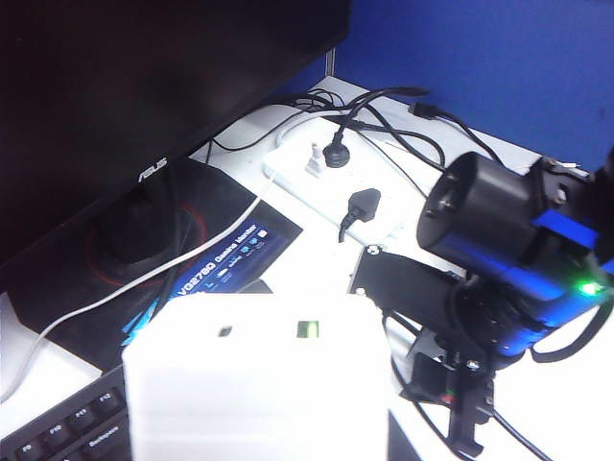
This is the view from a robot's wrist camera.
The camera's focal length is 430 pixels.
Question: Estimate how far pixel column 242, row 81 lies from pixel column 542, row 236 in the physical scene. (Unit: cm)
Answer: 28.6 cm.

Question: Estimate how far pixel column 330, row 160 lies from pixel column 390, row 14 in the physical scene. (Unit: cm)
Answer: 32.5 cm.

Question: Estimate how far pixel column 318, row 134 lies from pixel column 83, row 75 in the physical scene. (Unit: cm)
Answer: 34.2 cm.

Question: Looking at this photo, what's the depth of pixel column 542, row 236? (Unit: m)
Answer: 0.221 m.

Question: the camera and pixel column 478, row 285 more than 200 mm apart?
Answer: Yes.

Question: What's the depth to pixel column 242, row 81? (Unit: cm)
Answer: 39.4 cm.

